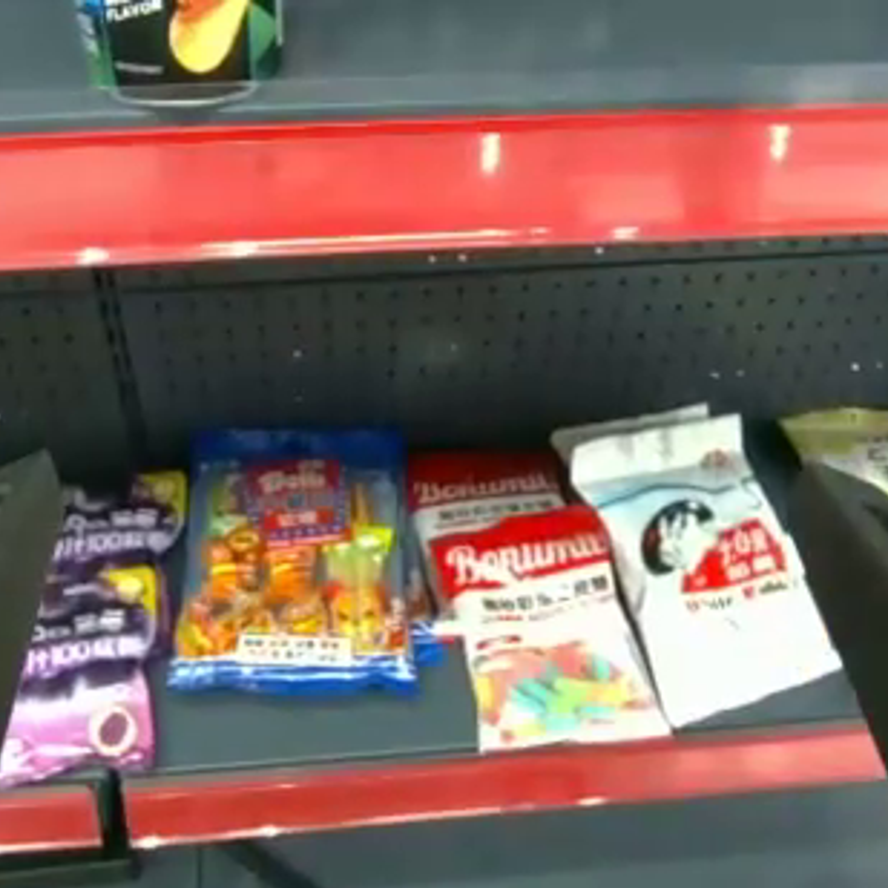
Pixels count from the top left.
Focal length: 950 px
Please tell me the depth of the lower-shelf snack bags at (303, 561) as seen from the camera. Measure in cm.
67.4 centimeters
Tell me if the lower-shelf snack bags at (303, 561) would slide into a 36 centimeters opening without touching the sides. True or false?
true
